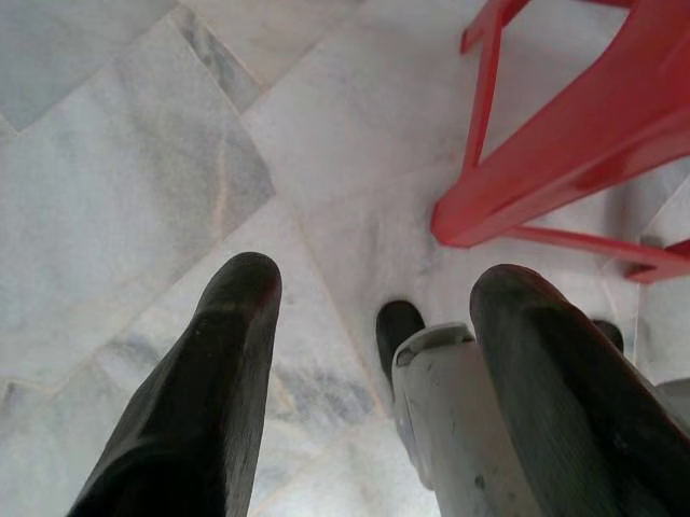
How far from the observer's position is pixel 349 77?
65.4 cm

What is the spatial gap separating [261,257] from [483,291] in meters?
0.052

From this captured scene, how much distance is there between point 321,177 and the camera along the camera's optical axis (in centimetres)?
64.7

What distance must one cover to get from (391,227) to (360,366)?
20.6cm

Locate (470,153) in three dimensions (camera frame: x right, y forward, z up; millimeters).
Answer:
(150, 529, 125)

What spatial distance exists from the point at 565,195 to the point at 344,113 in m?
0.375

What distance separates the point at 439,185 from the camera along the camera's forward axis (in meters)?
0.644

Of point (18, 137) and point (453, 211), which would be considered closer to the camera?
point (453, 211)

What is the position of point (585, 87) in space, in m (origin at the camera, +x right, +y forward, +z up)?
(0.161, 0.293, 0.114)

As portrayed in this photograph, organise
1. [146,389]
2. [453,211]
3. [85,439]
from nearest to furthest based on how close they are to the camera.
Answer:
[146,389], [453,211], [85,439]

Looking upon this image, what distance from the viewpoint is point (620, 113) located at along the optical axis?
0.868ft

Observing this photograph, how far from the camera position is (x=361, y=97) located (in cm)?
65.2

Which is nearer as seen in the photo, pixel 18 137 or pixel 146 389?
pixel 146 389

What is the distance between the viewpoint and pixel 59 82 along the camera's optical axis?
0.661 m

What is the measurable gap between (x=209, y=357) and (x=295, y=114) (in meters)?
0.632

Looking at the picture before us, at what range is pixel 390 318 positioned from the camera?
627 mm

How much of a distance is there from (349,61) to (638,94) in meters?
0.481

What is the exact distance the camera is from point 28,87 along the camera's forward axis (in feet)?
2.168

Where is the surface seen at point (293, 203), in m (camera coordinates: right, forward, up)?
(-0.077, 0.646, 0.079)

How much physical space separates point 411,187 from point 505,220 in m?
0.198

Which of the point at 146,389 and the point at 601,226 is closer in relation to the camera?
the point at 146,389

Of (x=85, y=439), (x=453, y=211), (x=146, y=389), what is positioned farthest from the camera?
(x=85, y=439)

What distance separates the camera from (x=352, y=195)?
64.5 cm
